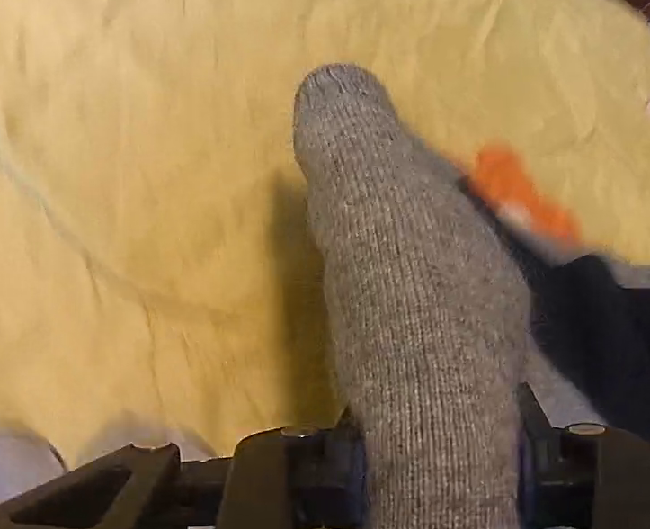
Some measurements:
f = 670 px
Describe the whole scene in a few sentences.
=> A grey ribbed knitted item that looks like a sock hangs between the black jaws of a gripper, above a wrinkled yellow cloth. Behind it on the right lie dark navy and grey fabric and a bright orange patch. Pale rounded shapes are partly visible at the bottom left.
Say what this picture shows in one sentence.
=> A black gripper holds a grey ribbed knitted item, apparently a sock, over a yellow cloth with dark, grey and orange items lying to the right.
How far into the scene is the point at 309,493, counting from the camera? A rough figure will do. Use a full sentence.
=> Seen from the camera, the point at 309,493 lies at a depth of 9 centimeters.
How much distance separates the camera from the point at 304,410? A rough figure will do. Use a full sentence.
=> Seen from the camera, the point at 304,410 lies at a depth of 18 centimeters.
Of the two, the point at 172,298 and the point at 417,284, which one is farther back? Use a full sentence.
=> Seen from the camera, of the point at 172,298 and the point at 417,284 the further one is the point at 172,298.
